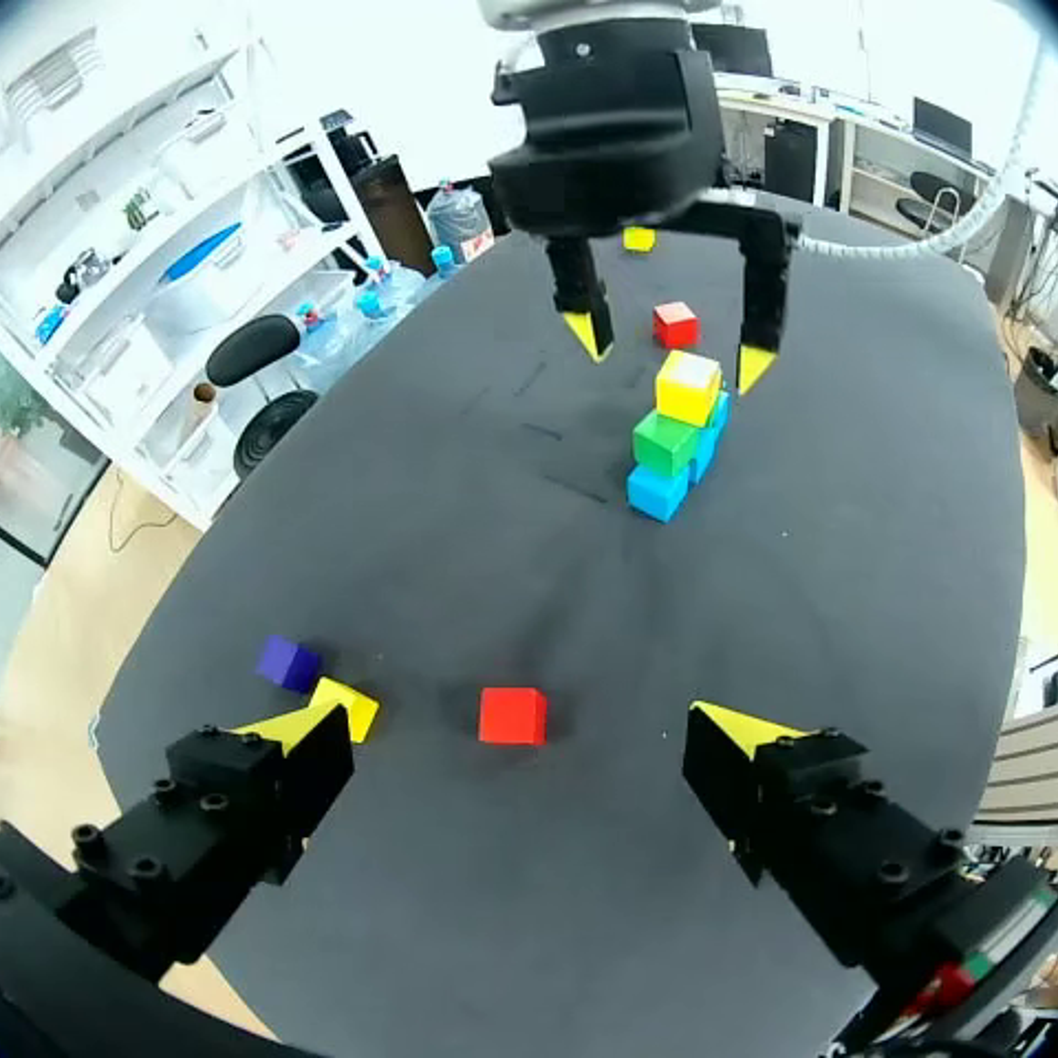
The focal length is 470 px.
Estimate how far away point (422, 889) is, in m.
0.22
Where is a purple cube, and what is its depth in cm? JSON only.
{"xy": [285, 662], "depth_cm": 27.9}
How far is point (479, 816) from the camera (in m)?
0.23
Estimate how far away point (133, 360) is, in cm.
91.9
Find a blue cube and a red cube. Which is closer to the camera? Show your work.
Blue cube: at (653, 494), depth ≈ 28.1 cm
Red cube: at (510, 710), depth ≈ 23.4 cm
Comparison: 23.4 < 28.1
Answer: red cube
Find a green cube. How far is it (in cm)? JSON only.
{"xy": [662, 441], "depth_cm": 25.7}
